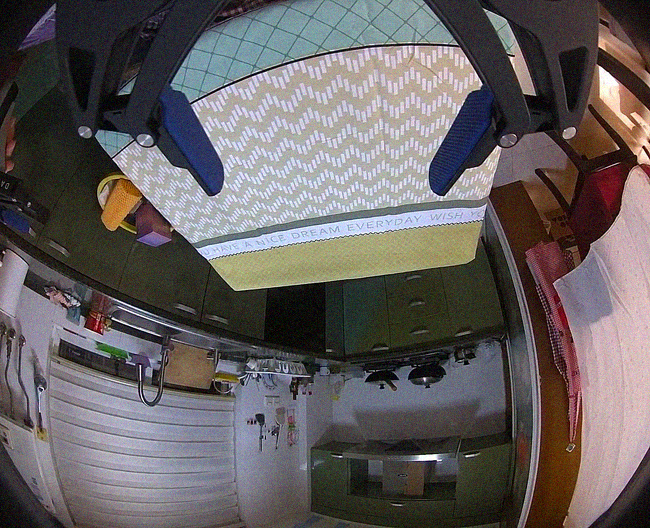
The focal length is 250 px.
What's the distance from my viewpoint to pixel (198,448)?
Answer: The distance from the camera to pixel (198,448) is 1179 mm.
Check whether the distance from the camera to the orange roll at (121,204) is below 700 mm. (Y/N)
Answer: Y
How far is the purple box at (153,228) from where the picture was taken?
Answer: In camera coordinates, the purple box at (153,228) has a depth of 433 mm.
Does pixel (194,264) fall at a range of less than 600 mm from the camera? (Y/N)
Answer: N
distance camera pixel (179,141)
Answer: In this image, the depth of pixel (179,141) is roughly 67 mm.
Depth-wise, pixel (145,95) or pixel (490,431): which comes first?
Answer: Of pixel (145,95) and pixel (490,431), the one in front from the camera's view is pixel (145,95).
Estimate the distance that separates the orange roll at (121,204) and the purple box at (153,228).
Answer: The purple box at (153,228) lies at a distance from the orange roll at (121,204) of about 94 mm.
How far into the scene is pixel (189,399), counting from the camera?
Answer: From where the picture was taken, pixel (189,399) is about 1297 mm away.
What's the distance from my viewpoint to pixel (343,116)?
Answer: In camera coordinates, pixel (343,116) has a depth of 264 mm.
